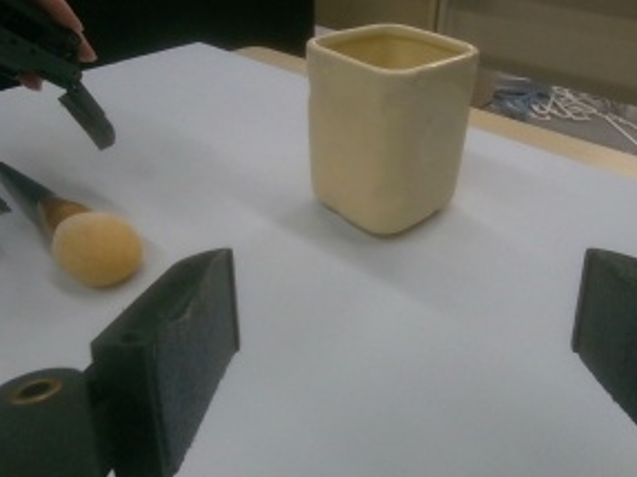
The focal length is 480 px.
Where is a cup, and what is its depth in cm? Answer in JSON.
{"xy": [391, 72], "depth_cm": 24.6}
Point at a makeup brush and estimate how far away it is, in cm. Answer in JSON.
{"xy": [96, 238], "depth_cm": 26.2}
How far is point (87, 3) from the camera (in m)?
1.03
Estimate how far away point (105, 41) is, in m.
1.09
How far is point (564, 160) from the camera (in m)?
0.41
